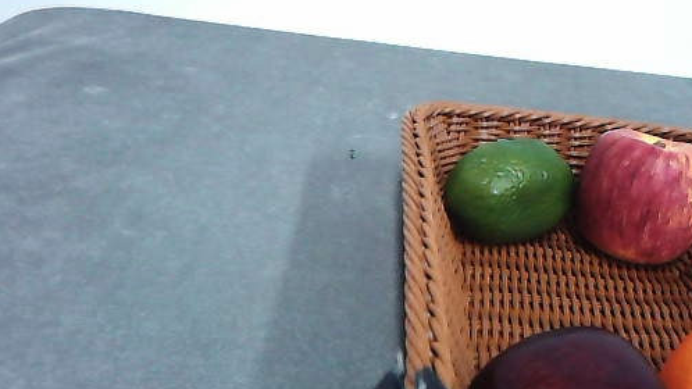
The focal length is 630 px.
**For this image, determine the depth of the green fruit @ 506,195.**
About 13.1 in.

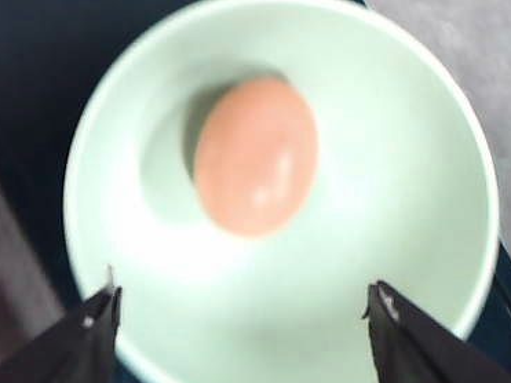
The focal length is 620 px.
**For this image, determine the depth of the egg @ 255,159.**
About 8.8 in.

